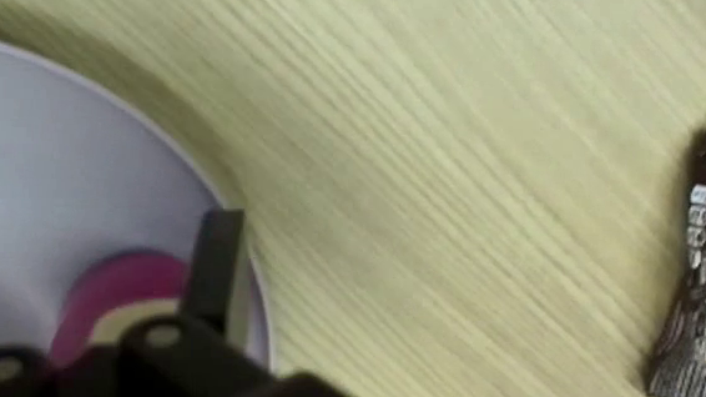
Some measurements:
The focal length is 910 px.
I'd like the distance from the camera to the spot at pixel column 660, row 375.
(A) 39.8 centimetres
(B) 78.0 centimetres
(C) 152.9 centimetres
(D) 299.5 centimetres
(A) 39.8 centimetres
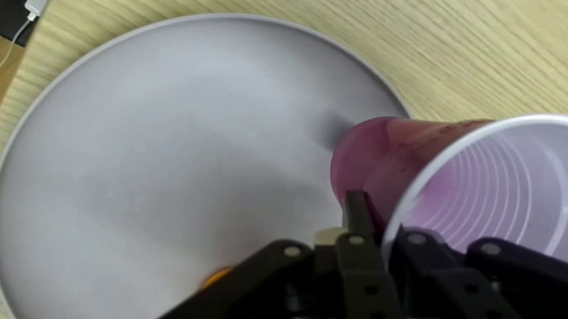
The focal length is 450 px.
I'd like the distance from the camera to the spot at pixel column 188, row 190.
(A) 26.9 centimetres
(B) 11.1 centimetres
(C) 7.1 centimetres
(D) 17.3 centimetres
(A) 26.9 centimetres
